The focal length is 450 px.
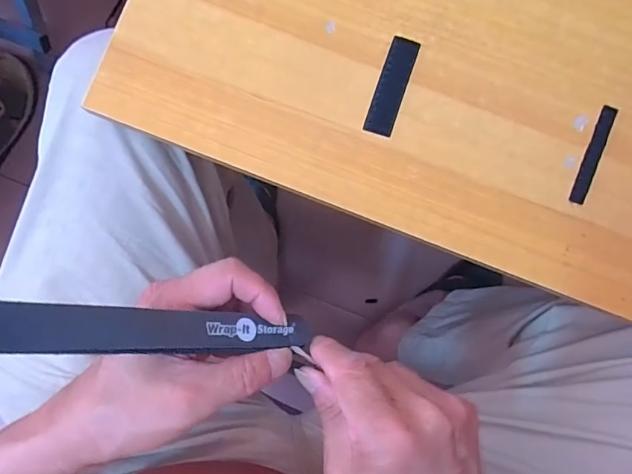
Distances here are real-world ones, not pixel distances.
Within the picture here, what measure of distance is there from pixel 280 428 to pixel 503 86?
0.314 meters

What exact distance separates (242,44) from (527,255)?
0.786ft

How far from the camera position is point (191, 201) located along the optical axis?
35.6cm

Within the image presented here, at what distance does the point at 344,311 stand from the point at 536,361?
454mm

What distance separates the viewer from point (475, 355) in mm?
510

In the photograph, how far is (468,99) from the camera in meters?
0.304

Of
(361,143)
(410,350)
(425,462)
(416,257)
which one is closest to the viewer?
(425,462)

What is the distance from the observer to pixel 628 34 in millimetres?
311

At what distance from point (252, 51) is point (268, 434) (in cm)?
29.4

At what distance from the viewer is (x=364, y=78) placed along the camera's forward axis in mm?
306

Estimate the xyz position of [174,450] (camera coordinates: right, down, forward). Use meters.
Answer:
(-0.105, 0.158, 0.332)

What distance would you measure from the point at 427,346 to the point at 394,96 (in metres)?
0.378

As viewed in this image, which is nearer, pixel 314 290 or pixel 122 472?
pixel 122 472

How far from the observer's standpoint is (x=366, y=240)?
0.818 m

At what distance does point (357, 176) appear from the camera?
29.9 centimetres

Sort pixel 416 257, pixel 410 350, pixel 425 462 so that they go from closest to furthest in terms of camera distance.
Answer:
pixel 425 462 < pixel 410 350 < pixel 416 257

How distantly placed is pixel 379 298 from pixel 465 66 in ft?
1.779

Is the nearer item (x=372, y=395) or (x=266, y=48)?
(x=372, y=395)

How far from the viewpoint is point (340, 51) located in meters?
0.308

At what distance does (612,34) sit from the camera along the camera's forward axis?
31.1 centimetres

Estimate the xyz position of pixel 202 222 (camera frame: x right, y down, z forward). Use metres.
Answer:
(-0.093, -0.012, 0.367)

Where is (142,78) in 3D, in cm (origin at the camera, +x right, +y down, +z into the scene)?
(-11.7, -10.7, 30.3)
